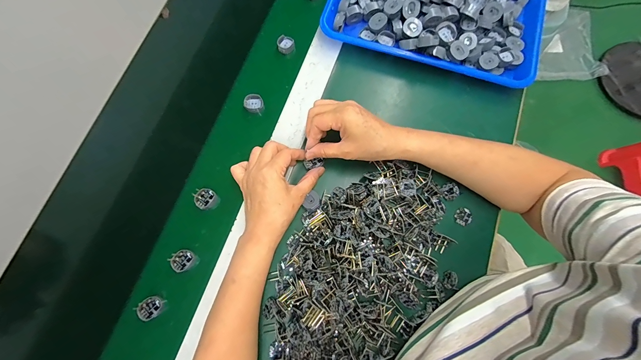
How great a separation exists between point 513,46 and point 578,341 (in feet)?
1.322

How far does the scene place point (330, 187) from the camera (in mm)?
401

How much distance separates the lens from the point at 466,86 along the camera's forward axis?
16.55 inches

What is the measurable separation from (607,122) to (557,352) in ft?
4.781

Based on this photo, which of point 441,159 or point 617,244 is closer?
point 617,244

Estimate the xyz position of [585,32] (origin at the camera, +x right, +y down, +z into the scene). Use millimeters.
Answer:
(1209, -675, 1232)

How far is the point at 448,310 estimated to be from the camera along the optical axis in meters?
0.311

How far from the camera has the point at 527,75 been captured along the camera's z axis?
405 millimetres

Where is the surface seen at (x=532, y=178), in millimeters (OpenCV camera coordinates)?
(256, -2, 326)

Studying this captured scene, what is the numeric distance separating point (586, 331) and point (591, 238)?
0.089 m

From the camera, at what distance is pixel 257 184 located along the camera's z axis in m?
0.332

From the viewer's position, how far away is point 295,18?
1.544 feet

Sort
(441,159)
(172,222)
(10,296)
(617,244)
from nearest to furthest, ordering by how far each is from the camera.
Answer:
1. (617,244)
2. (441,159)
3. (172,222)
4. (10,296)

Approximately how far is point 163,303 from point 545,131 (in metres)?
1.562

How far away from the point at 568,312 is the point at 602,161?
1.342m

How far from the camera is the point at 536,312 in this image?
0.258 metres

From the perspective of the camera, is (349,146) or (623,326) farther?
(349,146)

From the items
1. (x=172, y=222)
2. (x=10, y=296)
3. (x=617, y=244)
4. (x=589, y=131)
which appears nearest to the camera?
(x=617, y=244)

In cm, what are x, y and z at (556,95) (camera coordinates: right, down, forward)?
(105.3, -37.6, 120.5)

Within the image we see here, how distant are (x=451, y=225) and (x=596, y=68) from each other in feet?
4.692

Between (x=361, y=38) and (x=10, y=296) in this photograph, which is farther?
(x=10, y=296)

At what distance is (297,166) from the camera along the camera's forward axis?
0.392 meters

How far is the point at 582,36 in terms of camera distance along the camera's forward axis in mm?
1223
